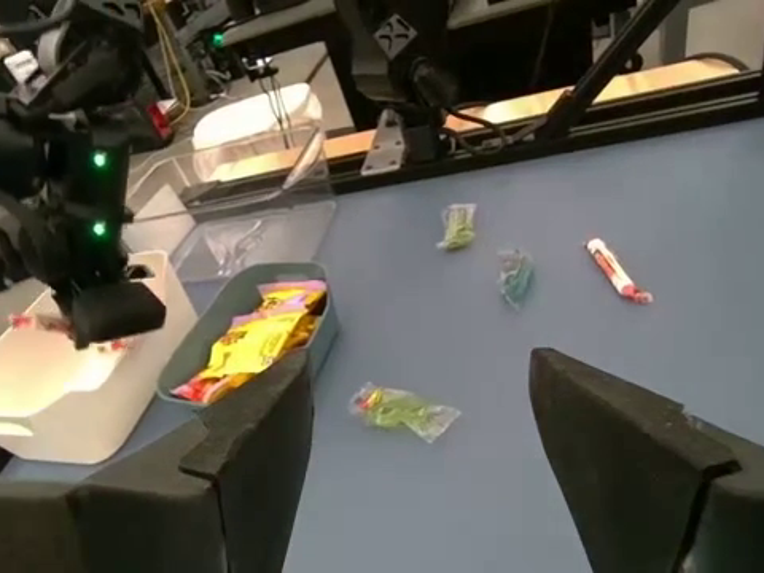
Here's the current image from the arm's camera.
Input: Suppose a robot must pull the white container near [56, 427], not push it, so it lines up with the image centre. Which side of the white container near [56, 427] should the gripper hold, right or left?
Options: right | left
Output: right
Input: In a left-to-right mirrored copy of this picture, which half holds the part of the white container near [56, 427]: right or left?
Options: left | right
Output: right
